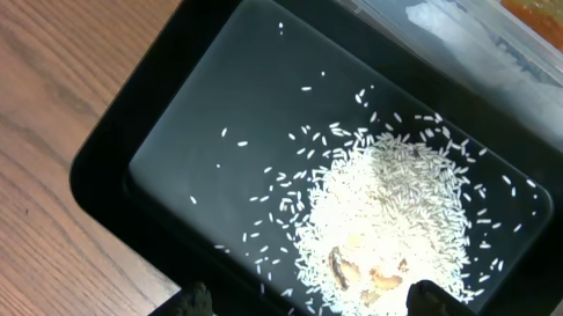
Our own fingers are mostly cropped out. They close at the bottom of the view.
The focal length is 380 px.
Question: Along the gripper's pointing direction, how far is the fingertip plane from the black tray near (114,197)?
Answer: Around 149 millimetres to go.

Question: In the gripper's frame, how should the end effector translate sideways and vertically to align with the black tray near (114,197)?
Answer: It's 130 millimetres left and 57 millimetres down in the gripper's frame.

